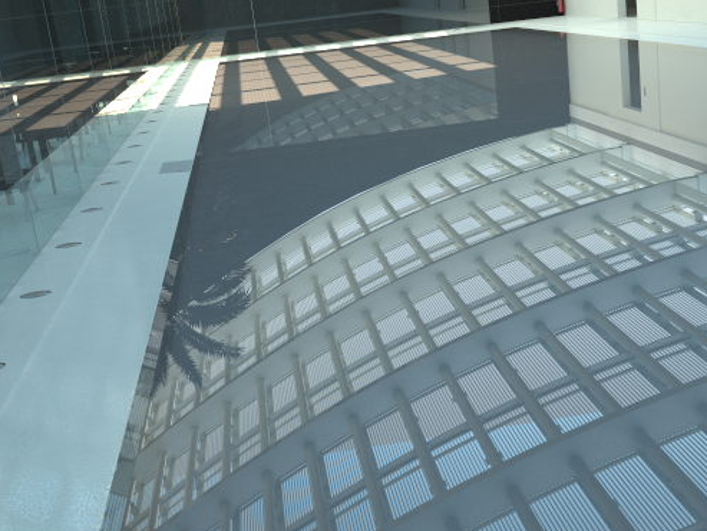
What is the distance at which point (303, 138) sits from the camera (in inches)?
612

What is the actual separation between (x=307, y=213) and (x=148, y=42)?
15235 mm

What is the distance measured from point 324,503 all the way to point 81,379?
7.46 ft

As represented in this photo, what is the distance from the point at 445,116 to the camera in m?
16.1

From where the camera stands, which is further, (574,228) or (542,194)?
(542,194)

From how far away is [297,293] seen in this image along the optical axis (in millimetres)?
7511

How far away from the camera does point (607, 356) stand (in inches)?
218

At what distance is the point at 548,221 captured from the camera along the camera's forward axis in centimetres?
872

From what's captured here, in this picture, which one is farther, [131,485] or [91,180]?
[91,180]

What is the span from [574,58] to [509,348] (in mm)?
18107

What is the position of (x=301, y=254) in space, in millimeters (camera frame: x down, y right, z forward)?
(-63, -347, 8626)

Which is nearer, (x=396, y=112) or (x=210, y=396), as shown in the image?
(x=210, y=396)

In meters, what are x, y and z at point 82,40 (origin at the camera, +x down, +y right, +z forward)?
(-2.43, -2.97, 14.51)

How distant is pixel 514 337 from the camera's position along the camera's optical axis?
602cm

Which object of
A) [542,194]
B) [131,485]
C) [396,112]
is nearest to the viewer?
[131,485]

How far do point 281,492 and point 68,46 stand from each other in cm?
964

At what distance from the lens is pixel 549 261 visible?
7.51m

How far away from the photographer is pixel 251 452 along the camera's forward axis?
16.1 ft

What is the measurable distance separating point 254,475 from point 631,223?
4427mm

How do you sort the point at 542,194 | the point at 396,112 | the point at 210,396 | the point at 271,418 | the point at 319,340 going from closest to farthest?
the point at 271,418 < the point at 210,396 < the point at 319,340 < the point at 542,194 < the point at 396,112

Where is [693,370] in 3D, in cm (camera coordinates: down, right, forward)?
(44, 143, 520)

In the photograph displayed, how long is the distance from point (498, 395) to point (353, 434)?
2.19ft

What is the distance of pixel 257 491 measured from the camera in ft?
14.7
